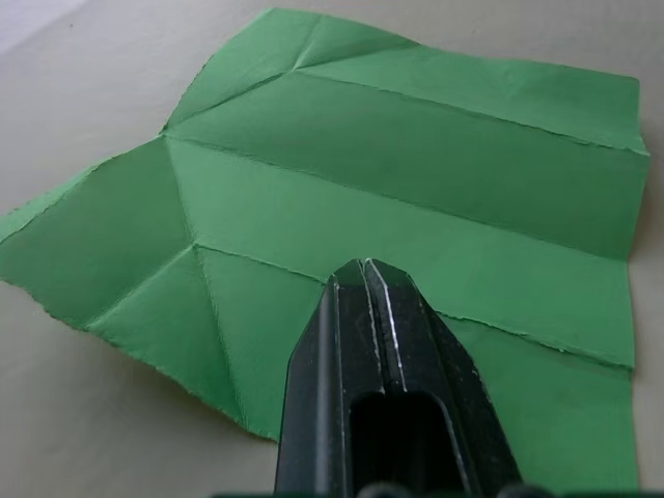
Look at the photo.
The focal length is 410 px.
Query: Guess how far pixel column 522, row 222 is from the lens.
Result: It's about 4.3 inches away.
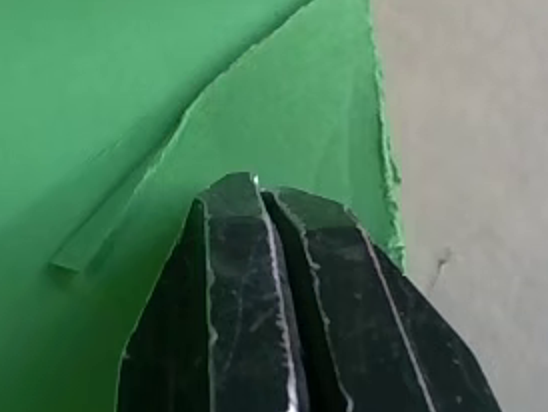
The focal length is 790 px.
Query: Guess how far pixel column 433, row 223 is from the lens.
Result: It's about 4.3 inches away.
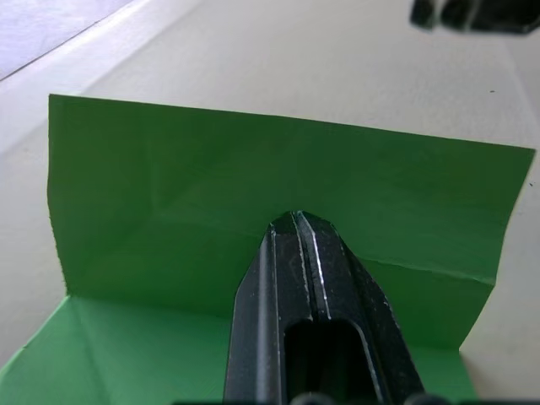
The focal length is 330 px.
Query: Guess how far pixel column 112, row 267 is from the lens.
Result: It's about 4.4 inches away.
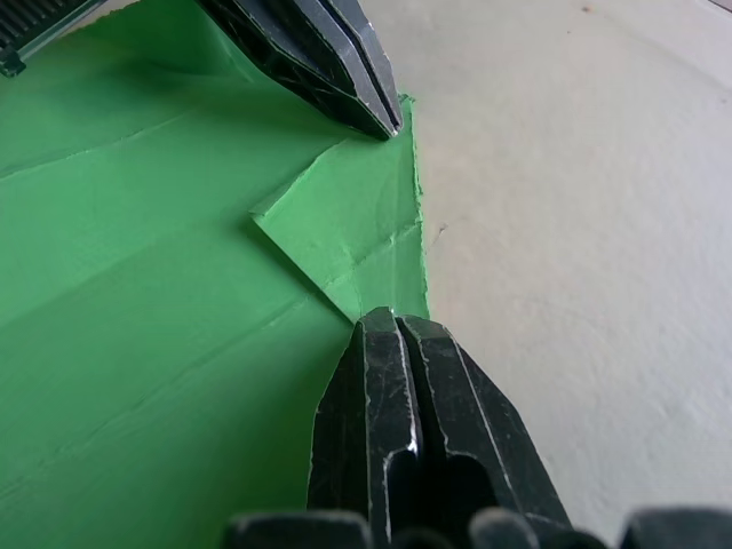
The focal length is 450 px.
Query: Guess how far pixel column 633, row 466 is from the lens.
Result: It's about 3.5 inches away.
